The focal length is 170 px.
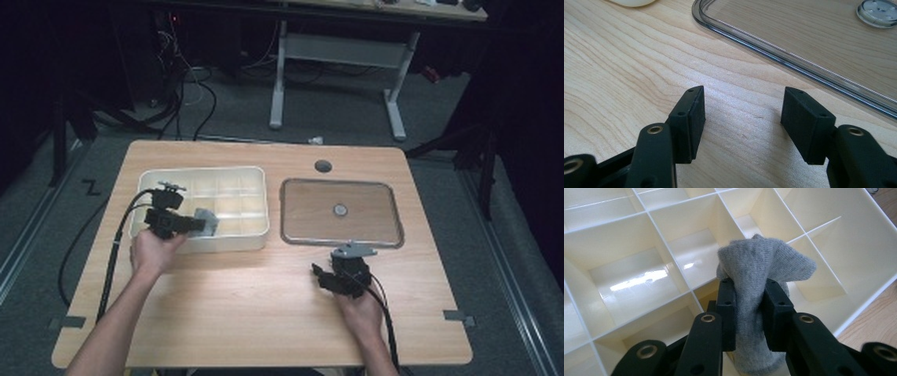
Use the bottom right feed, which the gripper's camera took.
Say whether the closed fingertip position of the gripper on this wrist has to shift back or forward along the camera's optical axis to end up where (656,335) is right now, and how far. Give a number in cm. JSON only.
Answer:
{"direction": "forward", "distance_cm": 2.2}

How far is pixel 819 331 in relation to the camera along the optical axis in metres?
0.062

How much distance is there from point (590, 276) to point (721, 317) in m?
0.129

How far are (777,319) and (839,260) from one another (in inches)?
6.28

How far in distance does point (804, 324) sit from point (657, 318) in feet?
0.338

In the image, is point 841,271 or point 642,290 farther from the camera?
point 841,271

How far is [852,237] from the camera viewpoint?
0.174 meters

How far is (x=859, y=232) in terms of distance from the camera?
167 millimetres

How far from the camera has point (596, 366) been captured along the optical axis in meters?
0.119

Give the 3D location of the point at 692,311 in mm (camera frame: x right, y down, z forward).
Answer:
(-32, 24, 142)

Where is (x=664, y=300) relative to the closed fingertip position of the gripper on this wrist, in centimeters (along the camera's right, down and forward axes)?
(-6.7, 0.8, 3.3)

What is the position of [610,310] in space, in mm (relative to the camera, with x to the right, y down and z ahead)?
(-94, 22, 133)

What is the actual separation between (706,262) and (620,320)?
0.285 ft

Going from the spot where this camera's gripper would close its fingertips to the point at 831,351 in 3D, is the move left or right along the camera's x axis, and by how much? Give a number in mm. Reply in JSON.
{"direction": "right", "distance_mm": 22}

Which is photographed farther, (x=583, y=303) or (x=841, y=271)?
(x=841, y=271)

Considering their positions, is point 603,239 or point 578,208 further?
point 578,208

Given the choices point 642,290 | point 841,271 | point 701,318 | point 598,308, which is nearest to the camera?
point 701,318

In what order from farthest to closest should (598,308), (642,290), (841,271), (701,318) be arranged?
(841,271)
(642,290)
(598,308)
(701,318)

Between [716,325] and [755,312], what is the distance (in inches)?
1.22

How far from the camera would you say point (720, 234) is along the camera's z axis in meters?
0.164

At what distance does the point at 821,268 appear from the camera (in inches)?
6.11

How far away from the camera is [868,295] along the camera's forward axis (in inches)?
4.61

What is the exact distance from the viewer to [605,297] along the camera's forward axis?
135mm

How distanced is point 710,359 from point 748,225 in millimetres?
172

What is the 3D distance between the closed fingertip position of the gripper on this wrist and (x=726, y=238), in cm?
6.6

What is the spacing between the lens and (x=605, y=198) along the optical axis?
155 millimetres

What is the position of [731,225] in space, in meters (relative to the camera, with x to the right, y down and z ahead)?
(0.000, -0.048, 0.142)
